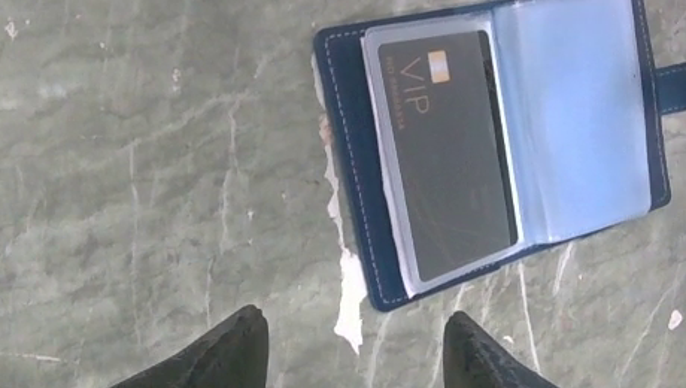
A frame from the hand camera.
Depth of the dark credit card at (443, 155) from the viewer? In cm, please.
The camera is 23.9 cm from the dark credit card at (443, 155).

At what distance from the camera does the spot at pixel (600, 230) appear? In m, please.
0.285 m.

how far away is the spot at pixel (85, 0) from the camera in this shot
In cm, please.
I'd estimate 20.2 cm.

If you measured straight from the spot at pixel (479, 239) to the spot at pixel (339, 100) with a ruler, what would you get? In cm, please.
Somewhere around 7.6 cm.

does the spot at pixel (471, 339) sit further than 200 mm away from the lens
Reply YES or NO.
NO

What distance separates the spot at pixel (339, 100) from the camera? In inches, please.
Looks like 9.0 in.

